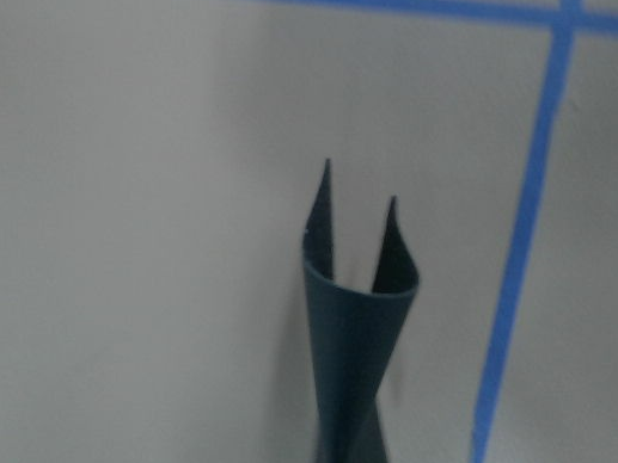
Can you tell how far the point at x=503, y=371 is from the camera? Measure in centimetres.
Somewhere near 31.0 cm.
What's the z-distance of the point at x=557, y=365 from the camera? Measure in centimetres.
Somewhere near 30.5 cm.
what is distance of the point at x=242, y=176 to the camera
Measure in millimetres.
It's 315 mm away.
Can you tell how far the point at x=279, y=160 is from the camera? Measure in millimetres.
It's about 310 mm away.
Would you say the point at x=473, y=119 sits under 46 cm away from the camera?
Yes.
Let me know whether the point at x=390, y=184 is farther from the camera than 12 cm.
Yes.
